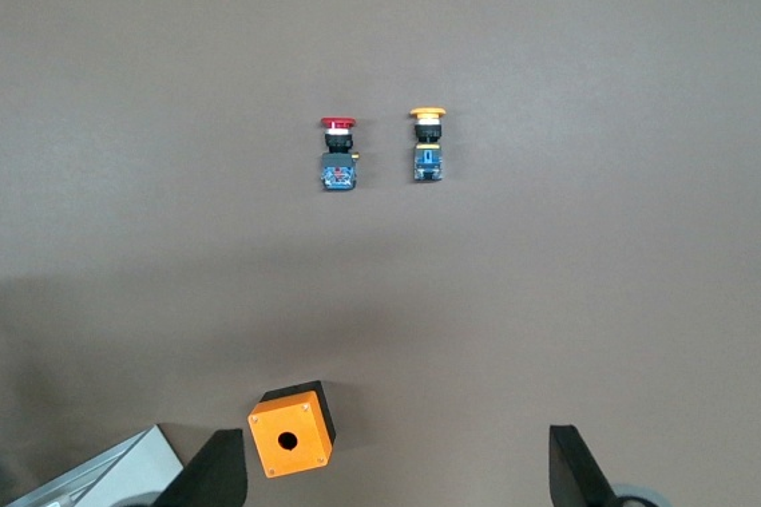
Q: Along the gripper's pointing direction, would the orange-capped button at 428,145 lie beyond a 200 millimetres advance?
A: yes
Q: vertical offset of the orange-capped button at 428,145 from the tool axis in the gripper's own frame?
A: 124 millimetres up
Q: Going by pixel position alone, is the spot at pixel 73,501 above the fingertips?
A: no
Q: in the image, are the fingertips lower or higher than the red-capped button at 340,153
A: lower
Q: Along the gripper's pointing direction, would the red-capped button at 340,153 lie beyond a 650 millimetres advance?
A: no
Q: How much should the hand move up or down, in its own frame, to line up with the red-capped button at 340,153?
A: 116 millimetres up
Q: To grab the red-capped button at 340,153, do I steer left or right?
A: left
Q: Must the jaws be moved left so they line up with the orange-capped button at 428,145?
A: no
